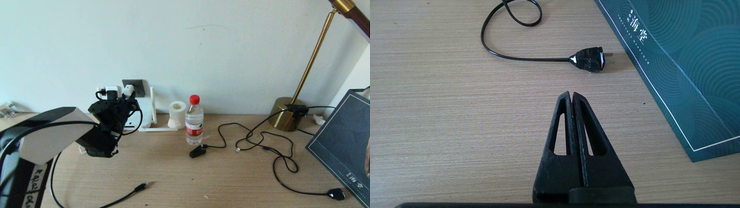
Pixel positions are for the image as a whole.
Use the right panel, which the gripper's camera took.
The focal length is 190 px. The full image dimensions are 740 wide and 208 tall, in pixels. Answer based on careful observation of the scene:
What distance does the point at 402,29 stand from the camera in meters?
0.28

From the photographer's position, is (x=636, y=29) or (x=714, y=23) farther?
(x=636, y=29)

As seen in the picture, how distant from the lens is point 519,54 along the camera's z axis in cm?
27.4

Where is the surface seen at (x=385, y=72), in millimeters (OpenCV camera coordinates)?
(-229, -44, 250)

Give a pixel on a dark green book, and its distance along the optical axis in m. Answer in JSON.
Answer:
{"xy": [687, 63], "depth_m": 0.201}

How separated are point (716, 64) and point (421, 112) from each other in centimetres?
32.8

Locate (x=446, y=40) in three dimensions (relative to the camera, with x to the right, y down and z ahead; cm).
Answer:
(-16.2, -9.6, 27.7)

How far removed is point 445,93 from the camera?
24.1 centimetres

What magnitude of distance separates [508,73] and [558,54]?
3.11 inches

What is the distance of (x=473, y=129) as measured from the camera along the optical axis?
0.22 m

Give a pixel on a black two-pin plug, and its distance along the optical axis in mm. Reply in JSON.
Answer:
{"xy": [590, 59], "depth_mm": 253}

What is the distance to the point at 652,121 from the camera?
0.24 meters

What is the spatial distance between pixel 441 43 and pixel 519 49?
11.6 cm

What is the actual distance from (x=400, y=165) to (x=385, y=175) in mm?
16

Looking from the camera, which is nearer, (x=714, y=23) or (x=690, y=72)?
(x=714, y=23)

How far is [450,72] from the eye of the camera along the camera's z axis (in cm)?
25.5

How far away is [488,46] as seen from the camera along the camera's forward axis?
27.7cm

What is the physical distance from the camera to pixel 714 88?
7.14 inches
